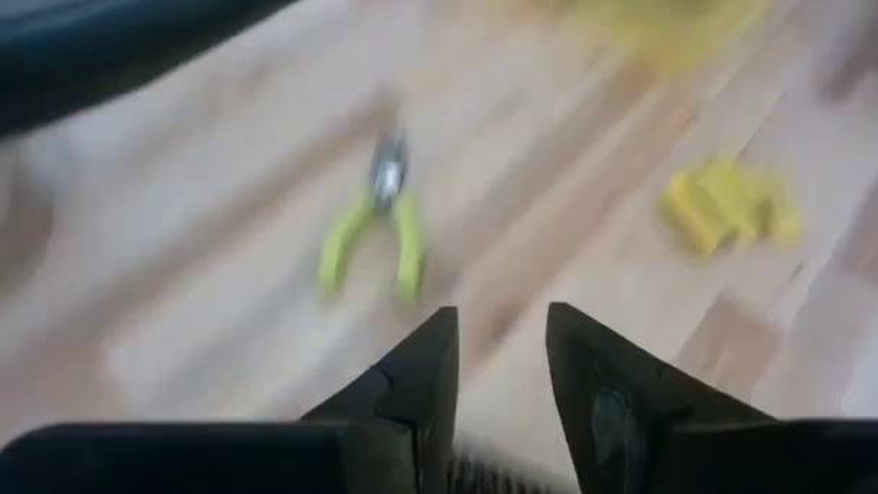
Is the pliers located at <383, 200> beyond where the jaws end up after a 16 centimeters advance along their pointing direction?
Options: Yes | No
Yes
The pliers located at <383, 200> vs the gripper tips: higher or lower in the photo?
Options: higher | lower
higher
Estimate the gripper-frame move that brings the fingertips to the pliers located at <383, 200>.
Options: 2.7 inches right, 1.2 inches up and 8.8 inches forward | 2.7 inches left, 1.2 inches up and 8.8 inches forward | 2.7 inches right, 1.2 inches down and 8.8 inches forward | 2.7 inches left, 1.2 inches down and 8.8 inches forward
2.7 inches left, 1.2 inches down and 8.8 inches forward
